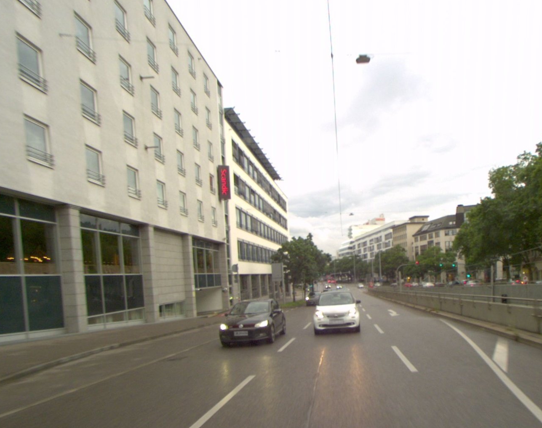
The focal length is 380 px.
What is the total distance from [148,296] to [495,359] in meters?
19.9

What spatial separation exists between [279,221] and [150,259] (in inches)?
1781

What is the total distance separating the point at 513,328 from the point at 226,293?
29480 mm

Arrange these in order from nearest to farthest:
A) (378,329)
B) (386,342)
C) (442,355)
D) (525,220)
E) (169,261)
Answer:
(442,355) → (386,342) → (378,329) → (169,261) → (525,220)

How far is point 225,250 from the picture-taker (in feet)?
122

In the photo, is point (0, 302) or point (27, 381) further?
point (0, 302)

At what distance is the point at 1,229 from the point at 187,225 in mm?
11486

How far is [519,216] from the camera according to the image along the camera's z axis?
47399 mm

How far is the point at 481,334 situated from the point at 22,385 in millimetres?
11468

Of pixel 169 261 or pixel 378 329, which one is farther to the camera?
pixel 169 261

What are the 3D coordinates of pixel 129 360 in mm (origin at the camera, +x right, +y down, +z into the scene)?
(-3803, 4016, 10531)

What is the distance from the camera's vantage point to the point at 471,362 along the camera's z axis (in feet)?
22.7

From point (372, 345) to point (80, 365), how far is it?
25.5ft

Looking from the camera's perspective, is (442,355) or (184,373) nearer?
(442,355)

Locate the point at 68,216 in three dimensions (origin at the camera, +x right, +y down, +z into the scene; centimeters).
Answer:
(-804, 32, 1735)

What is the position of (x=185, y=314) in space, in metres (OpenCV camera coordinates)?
(-6.07, 7.42, 28.35)

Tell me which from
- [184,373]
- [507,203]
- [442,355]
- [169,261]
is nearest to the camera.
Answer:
[442,355]

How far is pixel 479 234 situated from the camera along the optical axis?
65492 millimetres

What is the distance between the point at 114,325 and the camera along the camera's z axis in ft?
65.2

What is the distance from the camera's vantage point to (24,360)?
409 inches

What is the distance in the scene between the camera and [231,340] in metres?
11.4

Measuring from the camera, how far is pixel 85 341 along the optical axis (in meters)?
14.0

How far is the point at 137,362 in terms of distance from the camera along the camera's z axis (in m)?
10.2
